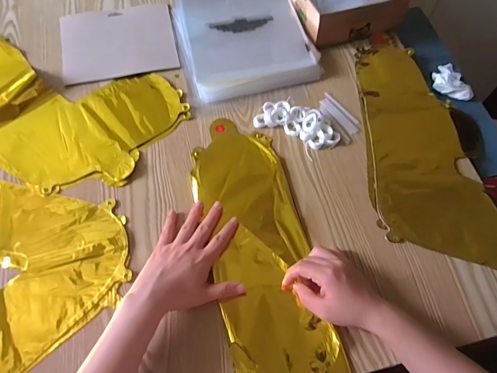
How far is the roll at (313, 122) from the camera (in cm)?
54.2
